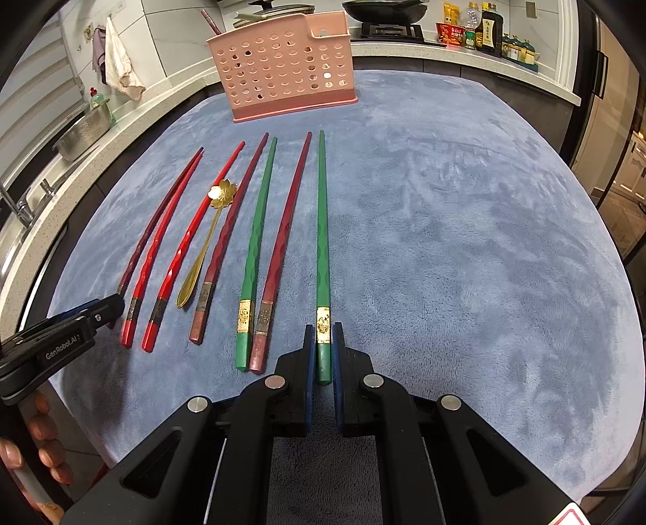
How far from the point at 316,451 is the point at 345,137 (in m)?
0.260

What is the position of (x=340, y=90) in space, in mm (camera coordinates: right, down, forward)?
(22, -244, 272)

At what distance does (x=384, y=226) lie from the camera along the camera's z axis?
0.520 ft

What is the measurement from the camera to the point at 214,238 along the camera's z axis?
0.177 meters

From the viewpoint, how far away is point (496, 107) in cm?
27.0

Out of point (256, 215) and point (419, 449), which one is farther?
point (256, 215)

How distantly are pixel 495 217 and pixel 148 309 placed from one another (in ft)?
0.868

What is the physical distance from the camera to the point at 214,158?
0.252 meters

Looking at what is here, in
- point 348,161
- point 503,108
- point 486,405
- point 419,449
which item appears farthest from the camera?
point 503,108

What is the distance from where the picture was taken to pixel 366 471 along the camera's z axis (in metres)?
0.085

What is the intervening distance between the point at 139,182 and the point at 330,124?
0.278 meters

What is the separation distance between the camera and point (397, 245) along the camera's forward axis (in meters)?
0.149

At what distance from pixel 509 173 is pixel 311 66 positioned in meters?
0.264

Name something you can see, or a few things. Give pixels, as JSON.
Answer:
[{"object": "white tiled wall", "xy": [169, 36]}]

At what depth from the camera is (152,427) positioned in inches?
4.07

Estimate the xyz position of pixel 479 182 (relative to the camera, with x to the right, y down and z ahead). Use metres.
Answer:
(0.130, -0.075, 0.171)

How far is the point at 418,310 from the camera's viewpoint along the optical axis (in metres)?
0.124

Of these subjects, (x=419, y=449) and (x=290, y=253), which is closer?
(x=419, y=449)
